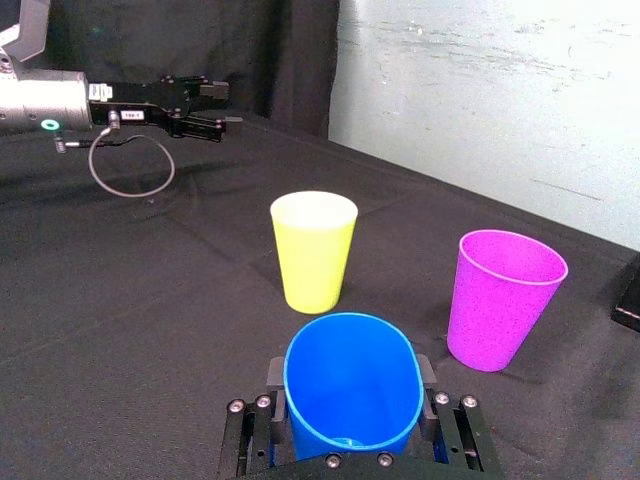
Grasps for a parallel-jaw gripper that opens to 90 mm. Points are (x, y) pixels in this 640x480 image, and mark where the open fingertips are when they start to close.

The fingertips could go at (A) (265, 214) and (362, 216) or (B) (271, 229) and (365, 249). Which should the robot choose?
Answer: B

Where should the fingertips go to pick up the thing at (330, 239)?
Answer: [[257, 241], [368, 244]]

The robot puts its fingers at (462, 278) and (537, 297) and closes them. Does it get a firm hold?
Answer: No

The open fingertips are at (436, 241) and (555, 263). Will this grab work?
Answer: No

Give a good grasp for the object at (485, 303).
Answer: [[436, 271], [570, 314]]

